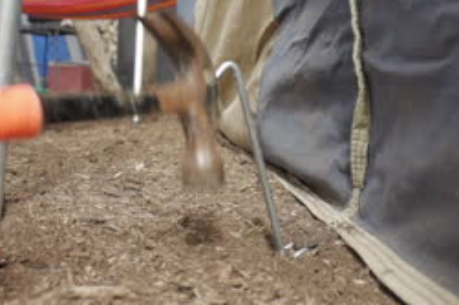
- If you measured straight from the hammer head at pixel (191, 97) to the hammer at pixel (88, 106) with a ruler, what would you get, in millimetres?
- Around 101mm.
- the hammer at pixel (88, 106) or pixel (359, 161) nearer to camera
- The hammer at pixel (88, 106).
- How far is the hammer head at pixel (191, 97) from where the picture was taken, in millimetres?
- Around 813mm.
